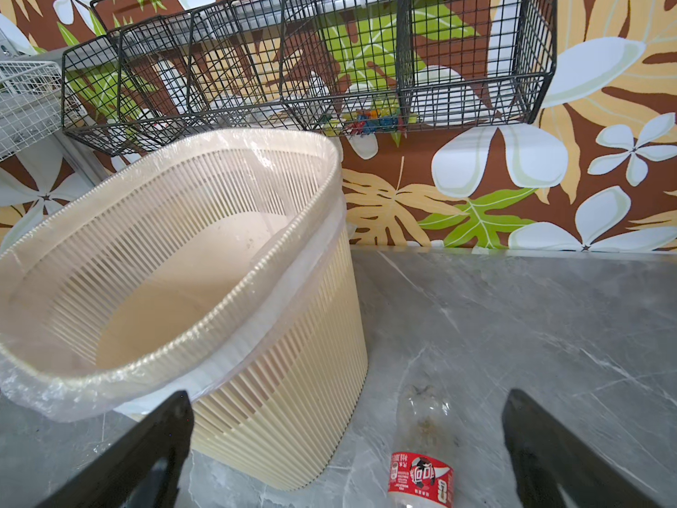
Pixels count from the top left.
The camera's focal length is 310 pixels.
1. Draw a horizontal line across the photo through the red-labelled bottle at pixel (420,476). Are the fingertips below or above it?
above
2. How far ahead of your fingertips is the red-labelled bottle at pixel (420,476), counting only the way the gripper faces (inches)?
3.8
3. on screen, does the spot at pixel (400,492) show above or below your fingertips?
below
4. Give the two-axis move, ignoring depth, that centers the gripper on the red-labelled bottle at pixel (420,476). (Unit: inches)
2.9 to the right and 9.1 down
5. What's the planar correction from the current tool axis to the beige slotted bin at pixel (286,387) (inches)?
1.6 to the left and 4.7 down
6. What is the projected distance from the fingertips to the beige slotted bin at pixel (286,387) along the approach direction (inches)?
3.9
